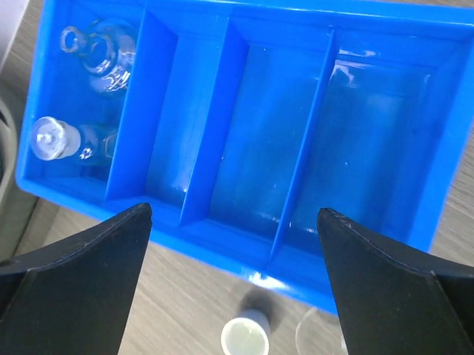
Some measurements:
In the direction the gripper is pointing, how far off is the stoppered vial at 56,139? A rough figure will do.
10 centimeters ahead.
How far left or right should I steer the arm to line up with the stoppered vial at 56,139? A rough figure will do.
Probably 15 centimeters to the left.
